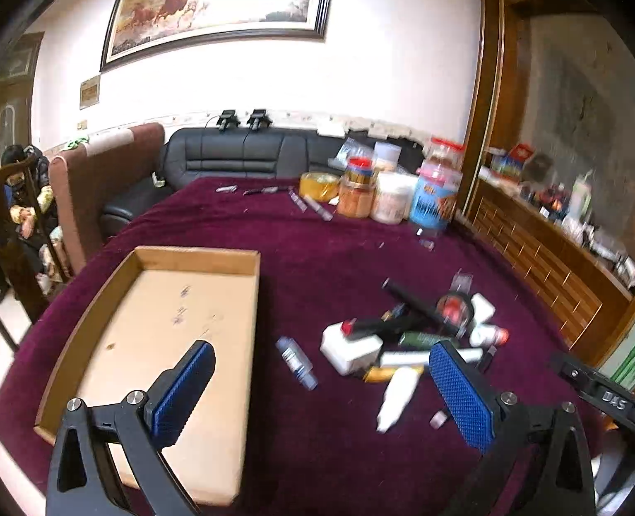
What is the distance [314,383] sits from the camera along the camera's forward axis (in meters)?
0.229

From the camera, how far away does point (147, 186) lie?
4.151 ft

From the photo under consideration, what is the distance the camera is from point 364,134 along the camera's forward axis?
1538mm

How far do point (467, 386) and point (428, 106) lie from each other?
2004 mm

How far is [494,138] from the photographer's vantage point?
1.135 m

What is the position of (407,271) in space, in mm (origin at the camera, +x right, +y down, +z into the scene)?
(157, 23, 423)

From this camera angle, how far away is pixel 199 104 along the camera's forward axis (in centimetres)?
143.5

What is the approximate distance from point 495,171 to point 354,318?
131.1cm

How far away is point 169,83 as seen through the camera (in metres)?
1.305

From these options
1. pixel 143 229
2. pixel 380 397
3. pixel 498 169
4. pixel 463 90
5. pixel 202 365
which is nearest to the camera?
pixel 202 365

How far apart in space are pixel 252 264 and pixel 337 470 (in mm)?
274

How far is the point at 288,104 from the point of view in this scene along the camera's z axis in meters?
1.504

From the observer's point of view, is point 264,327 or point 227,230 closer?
point 264,327

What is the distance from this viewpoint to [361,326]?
250mm

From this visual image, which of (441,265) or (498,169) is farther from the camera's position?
(498,169)

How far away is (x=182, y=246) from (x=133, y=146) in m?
1.363

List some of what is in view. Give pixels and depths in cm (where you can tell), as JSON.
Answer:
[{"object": "white box", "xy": [348, 349], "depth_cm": 23.8}, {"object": "shallow wooden tray", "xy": [107, 304], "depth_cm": 24.0}, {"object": "brown chair", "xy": [102, 185]}, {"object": "small clear bottle", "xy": [296, 361]}, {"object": "black sofa", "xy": [236, 157], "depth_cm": 143.9}]

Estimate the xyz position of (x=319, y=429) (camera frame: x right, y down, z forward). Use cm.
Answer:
(0.1, 15.1, 18.7)
